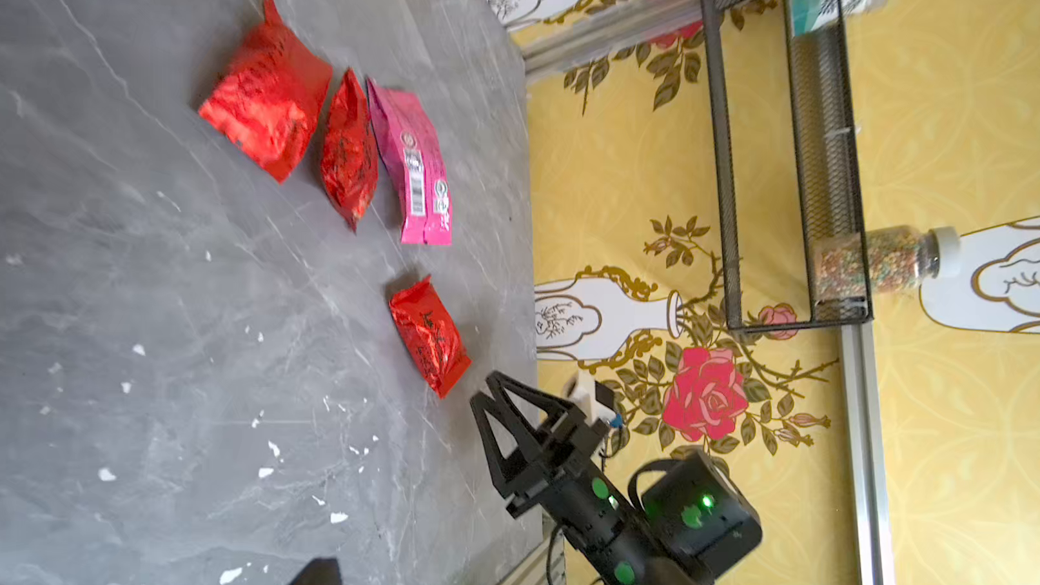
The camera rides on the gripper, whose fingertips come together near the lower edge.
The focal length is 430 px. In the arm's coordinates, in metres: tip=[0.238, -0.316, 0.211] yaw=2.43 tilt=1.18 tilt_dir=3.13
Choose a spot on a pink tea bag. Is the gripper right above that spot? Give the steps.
Pink tea bag: at (405, 131)
Going straight down, the gripper lands at: (79, 502)
Offset right in the picture ≈ 0.171 m
Offset up in the picture ≈ 0.257 m
Picture right, in the arm's axes = (cos(yaw), sin(yaw)) = (cos(2.43), sin(2.43)) = (-0.757, 0.653)
Picture up, in the arm's axes = (-sin(yaw), cos(yaw)) = (-0.653, -0.757)
Move = offset right * picture right + offset up * picture up = 0.171 * (-0.757, 0.653) + 0.257 * (-0.653, -0.757) = (-0.297, -0.083) m
Target = tip + move = (0.238, -0.316) + (-0.297, -0.083) = (-0.059, -0.399) m
Distance to move = sqrt((-0.297)^2 + (-0.083)^2) = 0.308 m
Lined up (within 0.02 m)? 0.308 >= 0.02, so no
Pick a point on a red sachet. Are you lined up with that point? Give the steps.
Red sachet: at (263, 107)
Going straight down, the gripper lands at: (79, 502)
Offset right in the picture ≈ 0.051 m
Offset up in the picture ≈ 0.205 m
Picture right, in the arm's axes = (cos(yaw), sin(yaw)) = (cos(2.43), sin(2.43)) = (-0.757, 0.653)
Picture up, in the arm's axes = (-sin(yaw), cos(yaw)) = (-0.653, -0.757)
Move = offset right * picture right + offset up * picture up = 0.051 * (-0.757, 0.653) + 0.205 * (-0.653, -0.757) = (-0.172, -0.122) m
Target = tip + move = (0.238, -0.316) + (-0.172, -0.122) = (0.066, -0.438) m
Distance to move = sqrt((-0.172)^2 + (-0.122)^2) = 0.211 m
Lined up (within 0.02 m)? 0.211 >= 0.02, so no
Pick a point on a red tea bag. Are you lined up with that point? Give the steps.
Red tea bag: at (349, 150)
Going straight down, the gripper lands at: (79, 502)
Offset right in the picture ≈ 0.108 m
Offset up in the picture ≈ 0.205 m
Picture right, in the arm's axes = (cos(yaw), sin(yaw)) = (cos(2.43), sin(2.43)) = (-0.757, 0.653)
Picture up, in the arm's axes = (-sin(yaw), cos(yaw)) = (-0.653, -0.757)
Move = offset right * picture right + offset up * picture up = 0.108 * (-0.757, 0.653) + 0.205 * (-0.653, -0.757) = (-0.216, -0.085) m
Target = tip + move = (0.238, -0.316) + (-0.216, -0.085) = (0.022, -0.401) m
Distance to move = sqrt((-0.216)^2 + (-0.085)^2) = 0.232 m
Lined up (within 0.02 m)? 0.232 >= 0.02, so no
